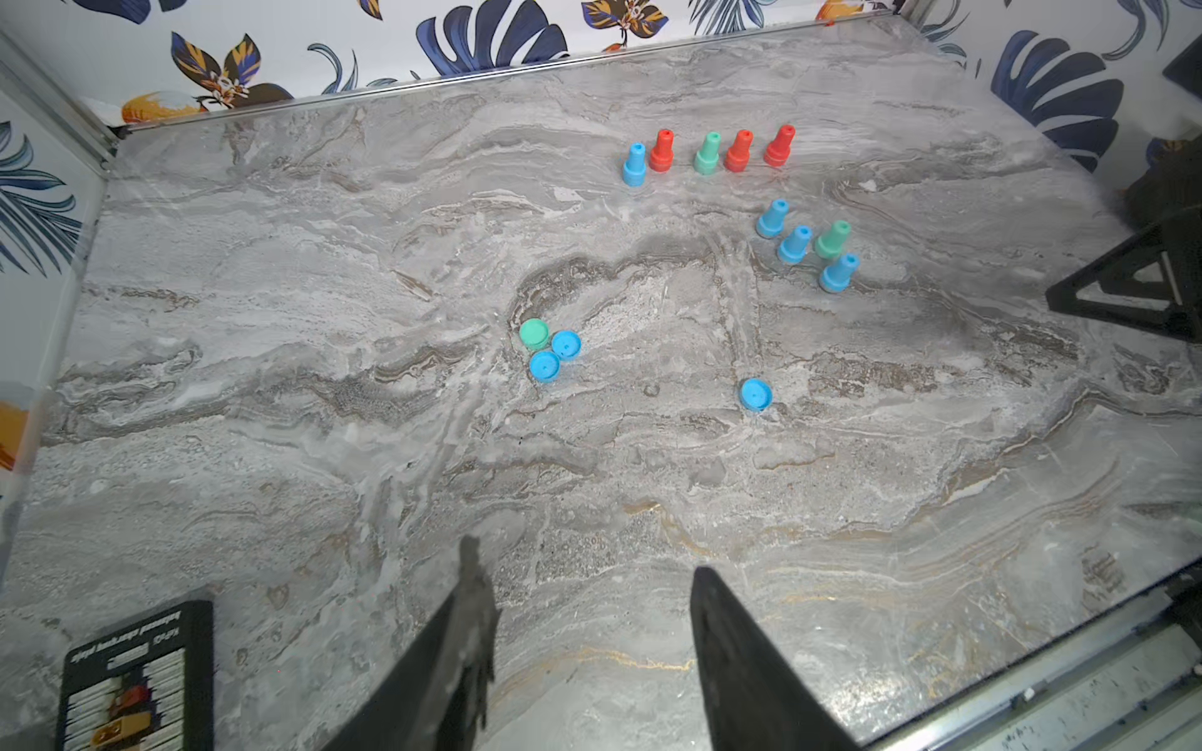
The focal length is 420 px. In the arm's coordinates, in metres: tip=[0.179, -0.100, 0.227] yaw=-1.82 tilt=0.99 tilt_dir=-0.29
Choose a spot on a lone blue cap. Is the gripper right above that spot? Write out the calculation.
Lone blue cap: pixel (755, 393)
Where the gripper would land: (573, 605)
Error right in the image ≈ 0.154 m
Error up in the image ≈ 0.150 m
Image right, in the arm's axes = (cos(yaw), sin(yaw)) = (cos(-1.82), sin(-1.82)) = (-0.247, -0.969)
Image up, in the arm's axes = (-sin(yaw), cos(yaw)) = (0.969, -0.247)
Move = error right × image right + error up × image up = 0.154 × (-0.247, -0.969) + 0.150 × (0.969, -0.247) = (0.107, -0.186) m
New position = tip + move = (0.179, -0.100) + (0.107, -0.186) = (0.286, -0.286) m
Distance to move = √(0.107² + (-0.186)²) = 0.215 m
Lined up (within 0.02 m)? 0.215 ≥ 0.02, so no
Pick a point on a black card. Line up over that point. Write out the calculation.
Black card: pixel (136, 676)
Where the gripper would land: (573, 605)
Error right in the image ≈ -0.255 m
Error up in the image ≈ -0.034 m
Image right, in the arm's axes = (cos(yaw), sin(yaw)) = (cos(-1.82), sin(-1.82)) = (-0.247, -0.969)
Image up, in the arm's axes = (-sin(yaw), cos(yaw)) = (0.969, -0.247)
Move = error right × image right + error up × image up = -0.255 × (-0.247, -0.969) + (-0.034) × (0.969, -0.247) = (0.030, 0.255) m
New position = tip + move = (0.179, -0.100) + (0.030, 0.255) = (0.209, 0.155) m
Distance to move = √(0.030² + 0.255²) = 0.257 m
Lined up already (within 0.02 m)? 0.257 ≥ 0.02, so no
